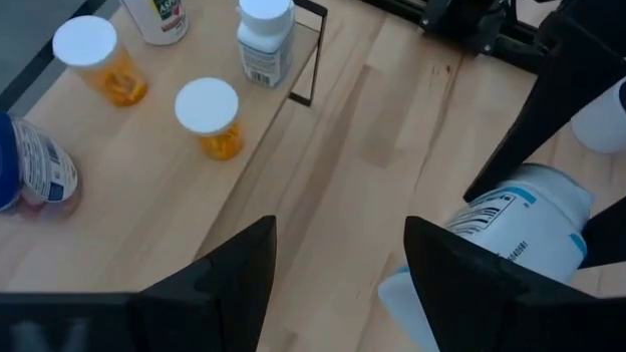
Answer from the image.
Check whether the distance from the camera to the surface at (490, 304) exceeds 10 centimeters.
no
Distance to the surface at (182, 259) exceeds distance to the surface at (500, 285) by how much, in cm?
20.1
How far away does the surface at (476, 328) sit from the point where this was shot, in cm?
6.8
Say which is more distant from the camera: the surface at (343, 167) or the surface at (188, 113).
surface at (343, 167)
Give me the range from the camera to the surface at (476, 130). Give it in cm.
49.2
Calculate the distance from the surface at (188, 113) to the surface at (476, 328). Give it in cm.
21.8
